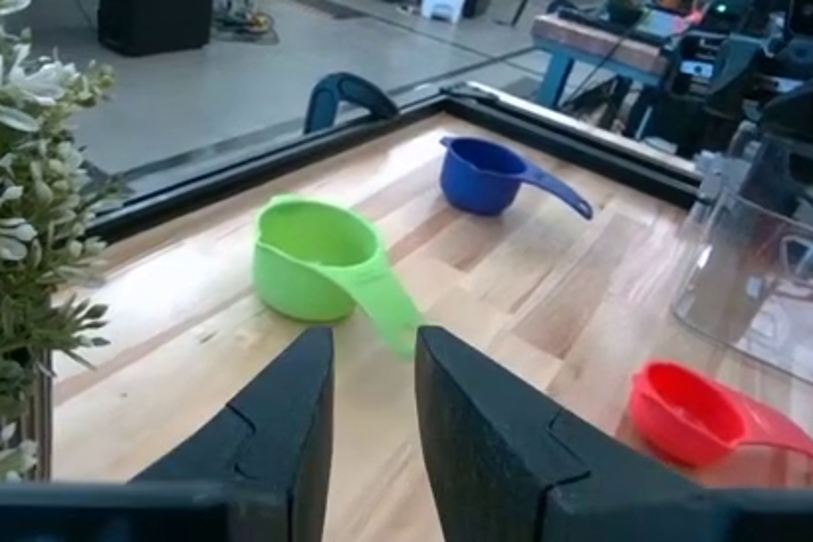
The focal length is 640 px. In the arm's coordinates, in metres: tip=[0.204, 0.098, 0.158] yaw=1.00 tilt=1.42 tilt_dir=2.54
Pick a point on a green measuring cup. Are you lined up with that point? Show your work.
Green measuring cup: pixel (355, 280)
Going straight down, the gripper lands: below the image
Gap right in the image ≈ 0.031 m
Gap up in the image ≈ 0.224 m
Image right, in the arm's axes = (cos(yaw), sin(yaw)) = (cos(1.00), sin(1.00)) = (0.540, 0.841)
Image up, in the arm's axes = (-sin(yaw), cos(yaw)) = (-0.841, 0.540)
Move = gap right × image right + gap up × image up = 0.031 × (0.540, 0.841) + 0.224 × (-0.841, 0.540) = (-0.172, 0.147) m
Target = tip + move = (0.204, 0.098) + (-0.172, 0.147) = (0.032, 0.245) m
Length of the move = √((-0.172)² + 0.147²) = 0.226 m
Lined up (within 0.02 m)? 0.226 ≥ 0.02, so no
